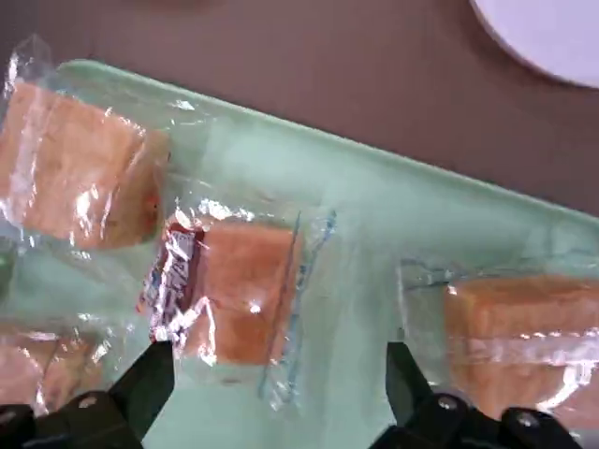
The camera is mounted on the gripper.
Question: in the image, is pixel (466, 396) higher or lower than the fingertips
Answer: lower

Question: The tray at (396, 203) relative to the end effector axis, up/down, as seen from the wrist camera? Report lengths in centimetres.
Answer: 5.8 up

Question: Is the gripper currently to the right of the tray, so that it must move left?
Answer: no

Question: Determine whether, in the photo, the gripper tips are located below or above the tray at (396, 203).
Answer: below

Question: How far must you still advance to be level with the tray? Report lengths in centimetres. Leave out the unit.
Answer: 7.5

